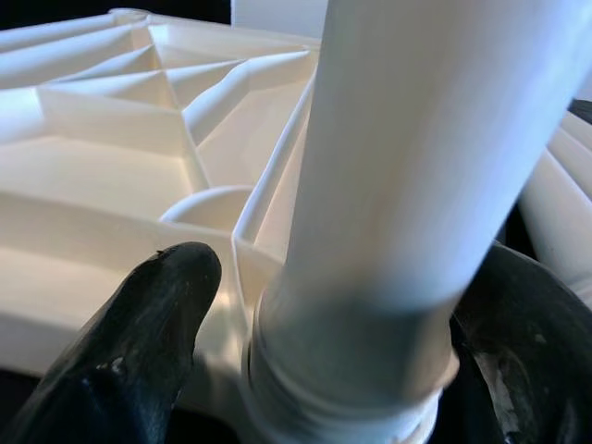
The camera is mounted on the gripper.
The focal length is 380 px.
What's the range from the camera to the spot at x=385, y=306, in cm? The image puts the spot at x=385, y=306 at a depth of 6.7 cm.
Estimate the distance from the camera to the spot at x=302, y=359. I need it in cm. The spot at x=302, y=359 appears at a camera distance of 8.1 cm.
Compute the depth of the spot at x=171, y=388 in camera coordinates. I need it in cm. In this image, the depth of the spot at x=171, y=388 is roughly 7.2 cm.
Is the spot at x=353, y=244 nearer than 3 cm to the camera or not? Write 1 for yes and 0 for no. 0
